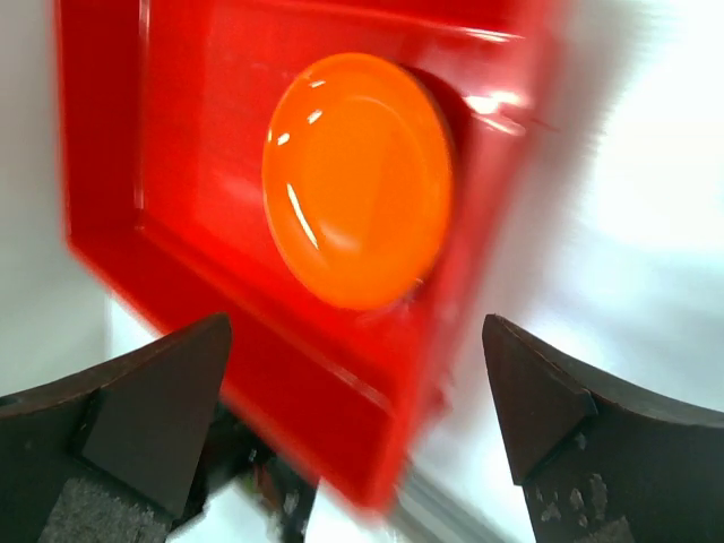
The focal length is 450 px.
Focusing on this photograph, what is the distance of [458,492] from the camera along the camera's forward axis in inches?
12.05

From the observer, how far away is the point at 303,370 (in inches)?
13.55

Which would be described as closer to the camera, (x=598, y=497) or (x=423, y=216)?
(x=598, y=497)

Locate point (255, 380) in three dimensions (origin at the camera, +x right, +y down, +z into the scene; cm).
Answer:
(-8.6, 8.3, 32.6)

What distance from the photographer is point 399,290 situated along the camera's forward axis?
25.4 centimetres

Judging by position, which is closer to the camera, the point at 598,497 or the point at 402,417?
the point at 598,497

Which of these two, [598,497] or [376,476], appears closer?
[598,497]

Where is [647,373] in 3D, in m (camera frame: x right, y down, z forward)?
(0.137, 0.052, 0.218)

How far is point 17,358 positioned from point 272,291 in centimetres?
39.4

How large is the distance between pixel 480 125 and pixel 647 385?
159 millimetres

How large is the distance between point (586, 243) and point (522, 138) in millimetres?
64

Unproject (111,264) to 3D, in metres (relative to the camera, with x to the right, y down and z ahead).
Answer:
(-0.252, -0.004, 0.425)

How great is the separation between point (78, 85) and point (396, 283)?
0.368 meters

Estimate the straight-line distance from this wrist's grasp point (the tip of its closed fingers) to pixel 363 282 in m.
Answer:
0.124

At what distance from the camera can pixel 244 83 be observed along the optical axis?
0.349 metres

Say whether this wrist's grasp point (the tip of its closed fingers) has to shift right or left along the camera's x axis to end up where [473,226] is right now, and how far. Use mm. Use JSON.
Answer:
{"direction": "right", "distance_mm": 49}

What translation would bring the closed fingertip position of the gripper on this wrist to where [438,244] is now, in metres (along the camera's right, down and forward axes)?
(0.041, -0.031, 0.084)

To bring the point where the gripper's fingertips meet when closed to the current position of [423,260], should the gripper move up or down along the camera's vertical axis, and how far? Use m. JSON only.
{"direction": "up", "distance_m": 0.023}

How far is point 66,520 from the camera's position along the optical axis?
0.074 meters

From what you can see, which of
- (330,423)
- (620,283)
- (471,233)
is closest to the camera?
(471,233)

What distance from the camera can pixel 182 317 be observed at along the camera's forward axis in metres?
0.375

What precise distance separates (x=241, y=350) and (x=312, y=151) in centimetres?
17.0

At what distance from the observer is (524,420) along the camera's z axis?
0.362 ft

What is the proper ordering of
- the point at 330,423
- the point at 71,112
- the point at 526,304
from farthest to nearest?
the point at 71,112
the point at 330,423
the point at 526,304

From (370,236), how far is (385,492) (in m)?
0.144

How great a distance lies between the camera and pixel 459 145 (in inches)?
9.82

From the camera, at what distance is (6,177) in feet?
1.474
